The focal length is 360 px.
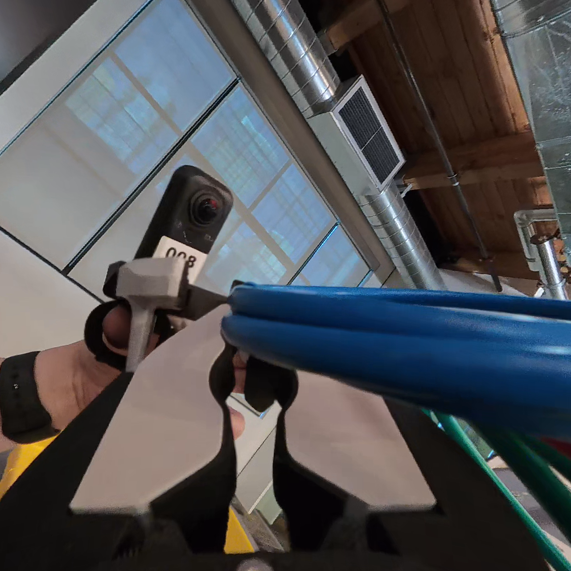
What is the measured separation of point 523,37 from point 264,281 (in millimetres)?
2370

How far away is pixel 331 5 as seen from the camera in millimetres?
2884

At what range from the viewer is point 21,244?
7.678 feet

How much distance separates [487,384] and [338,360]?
0.02 meters

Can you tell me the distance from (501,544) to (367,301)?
0.148 ft

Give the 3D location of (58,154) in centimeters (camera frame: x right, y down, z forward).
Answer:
(-155.2, -84.8, 246.0)

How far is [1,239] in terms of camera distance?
2.27 metres

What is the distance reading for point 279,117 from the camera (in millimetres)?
3231

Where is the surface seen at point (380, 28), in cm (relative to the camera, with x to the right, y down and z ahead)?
(63.5, -172.5, 282.2)

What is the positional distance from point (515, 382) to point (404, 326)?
1.5 cm

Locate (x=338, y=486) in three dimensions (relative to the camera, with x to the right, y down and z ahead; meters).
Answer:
(0.010, 0.038, 0.063)

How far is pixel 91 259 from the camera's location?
261.9 centimetres

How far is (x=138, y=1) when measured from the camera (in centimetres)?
257.7

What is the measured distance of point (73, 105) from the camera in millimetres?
2486

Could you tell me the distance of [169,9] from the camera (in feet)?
9.04

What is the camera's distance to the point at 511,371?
4.3 cm

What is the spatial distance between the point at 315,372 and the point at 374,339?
11mm
